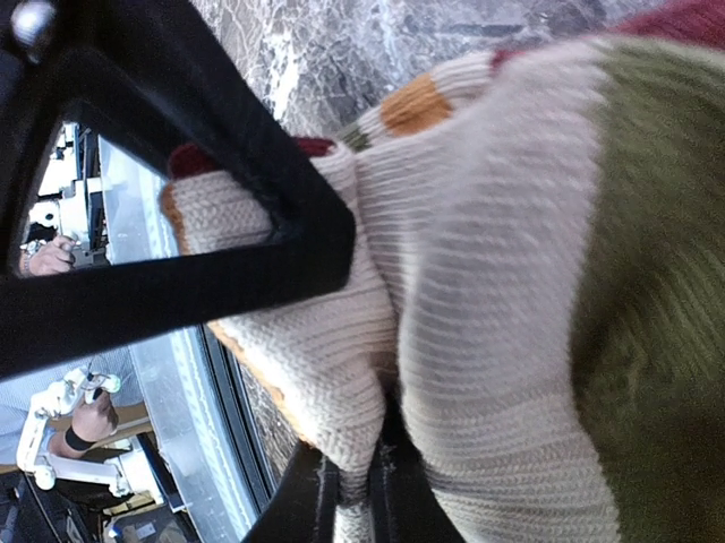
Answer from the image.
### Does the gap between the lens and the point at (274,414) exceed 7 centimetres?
yes

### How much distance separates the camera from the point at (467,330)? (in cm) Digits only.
5.7

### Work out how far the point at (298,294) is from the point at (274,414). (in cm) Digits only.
10.9

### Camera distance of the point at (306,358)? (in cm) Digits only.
6.2

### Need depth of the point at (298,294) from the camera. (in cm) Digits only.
6.1

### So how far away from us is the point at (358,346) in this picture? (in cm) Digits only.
6.4

